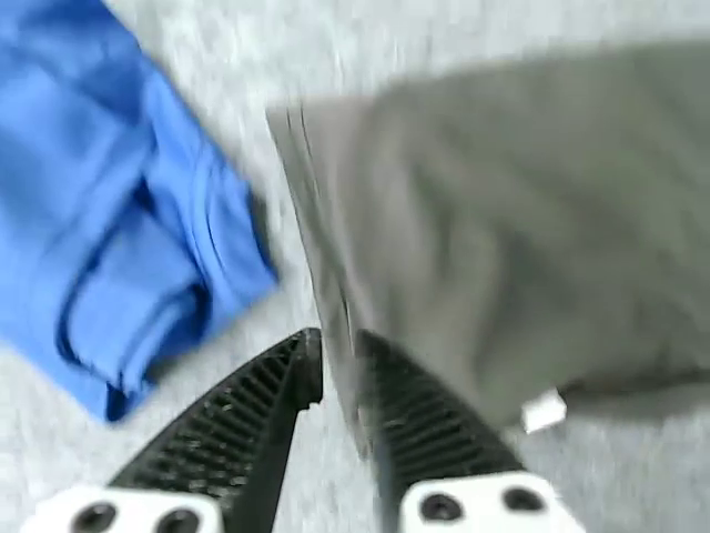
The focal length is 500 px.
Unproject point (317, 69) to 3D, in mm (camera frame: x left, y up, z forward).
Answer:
(11, 87, 231)

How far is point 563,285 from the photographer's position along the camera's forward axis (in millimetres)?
214

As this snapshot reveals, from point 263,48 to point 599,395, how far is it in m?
0.211

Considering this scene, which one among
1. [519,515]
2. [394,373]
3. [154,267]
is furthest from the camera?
[154,267]

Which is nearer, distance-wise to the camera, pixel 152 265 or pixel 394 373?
pixel 394 373

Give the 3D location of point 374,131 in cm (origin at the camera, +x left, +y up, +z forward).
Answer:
(-1.4, 5.8, 22.6)

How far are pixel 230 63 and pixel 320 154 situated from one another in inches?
2.38

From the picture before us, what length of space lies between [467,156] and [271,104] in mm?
92

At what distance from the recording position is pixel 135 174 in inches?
8.36

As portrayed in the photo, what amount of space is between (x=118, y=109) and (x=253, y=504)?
0.189 m

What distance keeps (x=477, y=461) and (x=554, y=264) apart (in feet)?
0.493

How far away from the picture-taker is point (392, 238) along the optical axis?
21.3 cm

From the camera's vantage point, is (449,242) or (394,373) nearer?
(394,373)

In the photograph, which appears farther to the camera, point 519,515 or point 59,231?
point 59,231

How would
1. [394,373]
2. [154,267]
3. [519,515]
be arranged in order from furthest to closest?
[154,267]
[394,373]
[519,515]

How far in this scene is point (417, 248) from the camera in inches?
8.37

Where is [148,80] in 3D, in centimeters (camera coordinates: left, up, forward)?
(8.6, 8.0, 22.5)

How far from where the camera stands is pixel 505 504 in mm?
74

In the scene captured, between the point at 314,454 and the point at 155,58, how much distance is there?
194 millimetres

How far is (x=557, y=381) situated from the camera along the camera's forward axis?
8.25 inches

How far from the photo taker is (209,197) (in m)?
0.209

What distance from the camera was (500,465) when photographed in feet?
0.273

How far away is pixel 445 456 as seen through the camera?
8.6 cm
